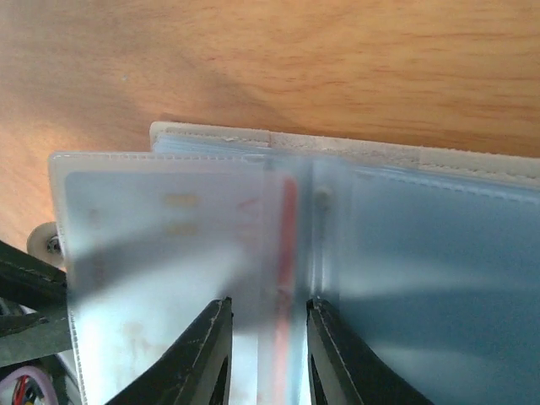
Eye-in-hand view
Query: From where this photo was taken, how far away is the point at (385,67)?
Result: 7.4 cm
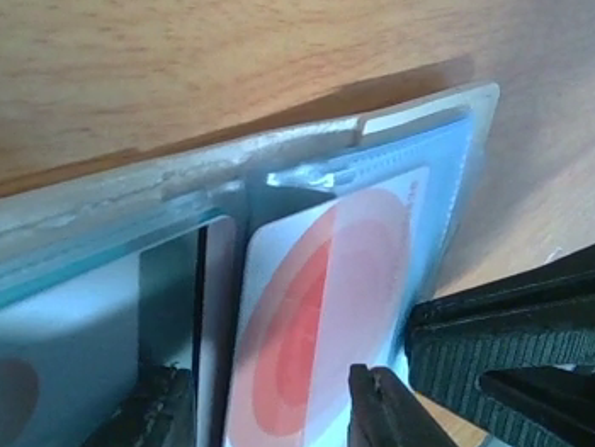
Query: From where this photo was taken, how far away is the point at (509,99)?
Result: 19.1 cm
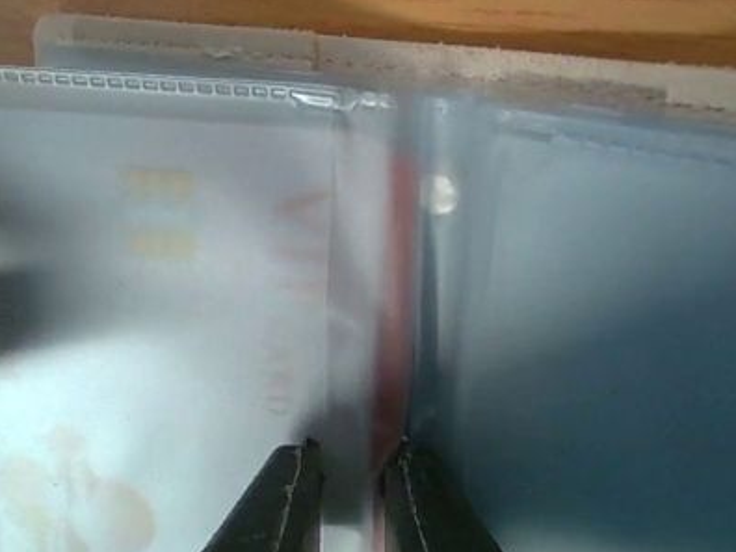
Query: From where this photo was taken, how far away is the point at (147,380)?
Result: 10.9 cm
